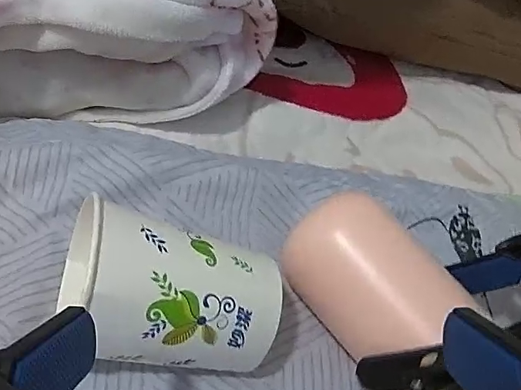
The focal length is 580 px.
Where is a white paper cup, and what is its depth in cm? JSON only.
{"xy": [174, 294], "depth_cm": 20.0}
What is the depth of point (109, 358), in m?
0.201
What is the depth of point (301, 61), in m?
0.459
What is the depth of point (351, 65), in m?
0.481
